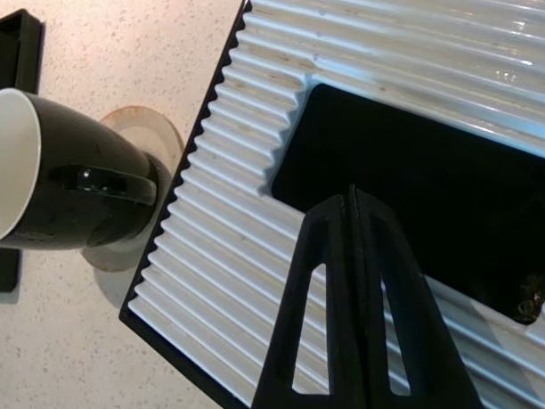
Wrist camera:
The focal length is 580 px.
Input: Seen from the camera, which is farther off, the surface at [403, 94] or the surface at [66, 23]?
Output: the surface at [66, 23]
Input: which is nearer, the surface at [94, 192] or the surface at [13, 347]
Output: the surface at [94, 192]
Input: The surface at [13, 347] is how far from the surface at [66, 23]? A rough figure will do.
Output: 11 inches
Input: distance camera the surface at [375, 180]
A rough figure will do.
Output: 5 inches
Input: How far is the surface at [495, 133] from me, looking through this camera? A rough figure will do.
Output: 4 inches
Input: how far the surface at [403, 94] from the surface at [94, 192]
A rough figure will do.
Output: 9 inches
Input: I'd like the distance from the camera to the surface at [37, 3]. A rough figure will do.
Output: 21 inches
